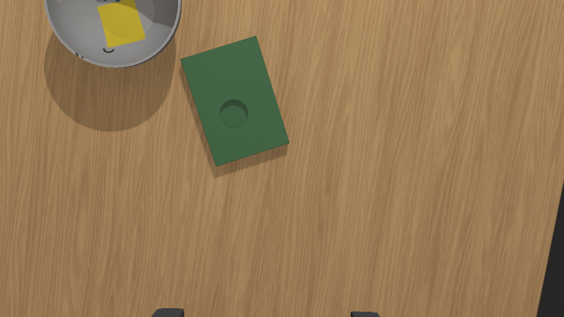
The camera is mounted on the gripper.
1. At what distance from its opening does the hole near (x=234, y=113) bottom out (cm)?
0.6 cm
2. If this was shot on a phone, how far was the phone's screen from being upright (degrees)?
82 degrees
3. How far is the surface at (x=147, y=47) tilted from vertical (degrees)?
43 degrees
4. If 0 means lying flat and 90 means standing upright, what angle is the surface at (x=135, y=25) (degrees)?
0 degrees
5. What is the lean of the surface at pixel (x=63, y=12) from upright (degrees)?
24 degrees
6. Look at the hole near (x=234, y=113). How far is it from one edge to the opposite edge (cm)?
2.6 cm
